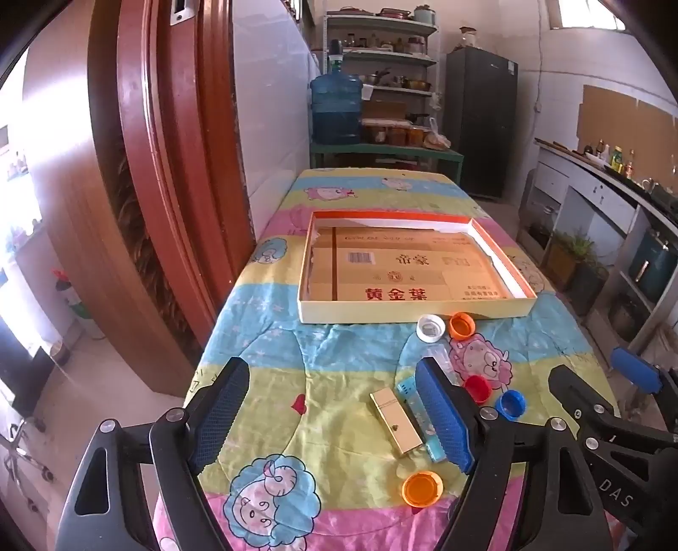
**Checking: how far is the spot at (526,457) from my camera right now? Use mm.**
around 52 mm

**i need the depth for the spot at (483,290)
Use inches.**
around 13 in

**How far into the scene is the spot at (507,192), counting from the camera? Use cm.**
around 208 cm

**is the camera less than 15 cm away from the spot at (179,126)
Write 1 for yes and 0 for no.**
0

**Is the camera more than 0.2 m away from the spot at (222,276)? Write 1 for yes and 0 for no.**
1

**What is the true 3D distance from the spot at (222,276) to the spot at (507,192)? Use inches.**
around 108 in

